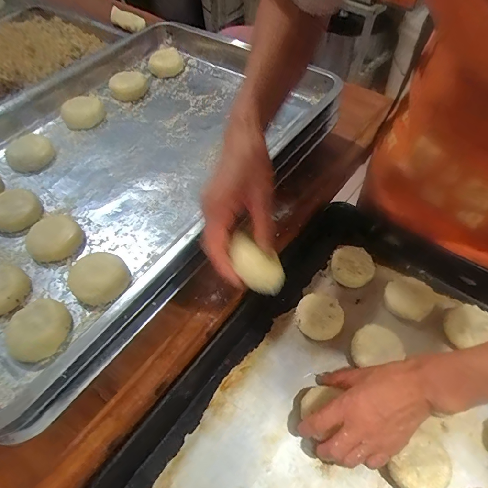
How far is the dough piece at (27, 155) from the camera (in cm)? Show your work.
Edge pixels: (5, 153), (55, 153)
True size ≈ 7.4 cm
Size in the image = 55 − 5 = 50 px
Focal length ≈ 360 px
Distance = focal length × true size ÷ size in the image = 360 × 7.4 ÷ 50 = 53.3 cm
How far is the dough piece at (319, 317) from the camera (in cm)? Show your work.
Edge pixels: (294, 317), (344, 317)
True size ≈ 6.5 cm
Size in the image = 344 − 294 = 50 px
Distance = focal length × true size ÷ size in the image = 360 × 6.5 ÷ 50 = 46.8 cm
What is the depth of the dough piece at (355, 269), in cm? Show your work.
Edge pixels: (329, 267), (375, 267)
True size ≈ 6.5 cm
Size in the image = 375 − 329 = 46 px
Distance = focal length × true size ÷ size in the image = 360 × 6.5 ÷ 46 = 50.9 cm
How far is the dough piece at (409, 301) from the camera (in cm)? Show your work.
Edge pixels: (383, 299), (436, 299)
True size ≈ 7.0 cm
Size in the image = 436 − 383 = 53 px
Distance = focal length × true size ÷ size in the image = 360 × 7.0 ÷ 53 = 47.5 cm
